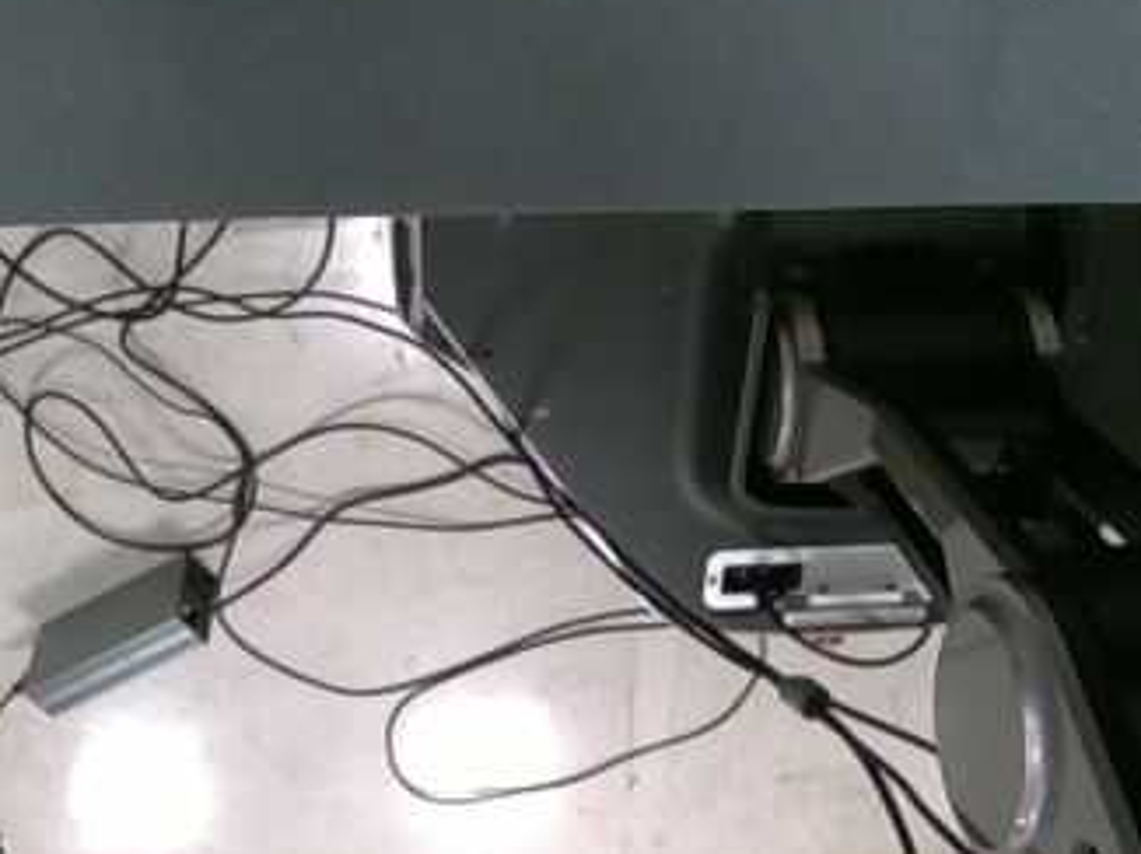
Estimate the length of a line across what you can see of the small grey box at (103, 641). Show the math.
Real size ≈ 21.5 cm
Edges: (26, 679), (215, 587)
Size in pixels = sqrt((215 - 26)^2 + (679 - 587)^2) = 210 px
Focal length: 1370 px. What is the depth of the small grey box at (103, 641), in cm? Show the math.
Distance from the camera = focal length * real size / size in pixels = 1370 * 21.5 / 210 = 140.3 cm
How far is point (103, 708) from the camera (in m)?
1.550
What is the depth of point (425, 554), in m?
1.401
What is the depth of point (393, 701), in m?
1.546
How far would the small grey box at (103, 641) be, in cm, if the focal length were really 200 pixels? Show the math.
Distance from the camera = focal length * real size / size in pixels = 200 * 21.5 / 210 = 20.5 cm
